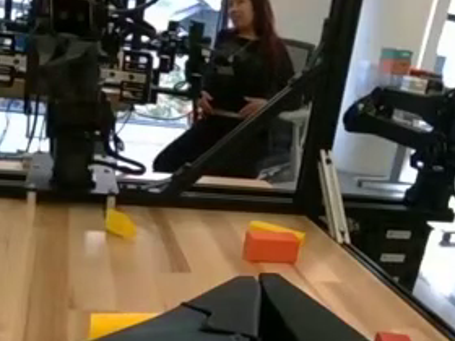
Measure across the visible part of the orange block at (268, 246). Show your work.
Actual span ≈ 6.7 cm
Edge pixels: (244, 244), (297, 249)
Apparent span = √((297 − 244)² + (249 − 244)²) = 53 px
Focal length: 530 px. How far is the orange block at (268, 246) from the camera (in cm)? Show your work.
Distance = focal length × actual span / apparent span = 530 × 6.7 / 53 = 67.0 cm
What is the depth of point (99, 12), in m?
0.564
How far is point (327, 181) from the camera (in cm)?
79.2
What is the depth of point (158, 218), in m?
0.733
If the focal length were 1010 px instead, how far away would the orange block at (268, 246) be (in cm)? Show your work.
Distance = focal length × actual span / apparent span = 1010 × 6.7 / 53 = 127.7 cm
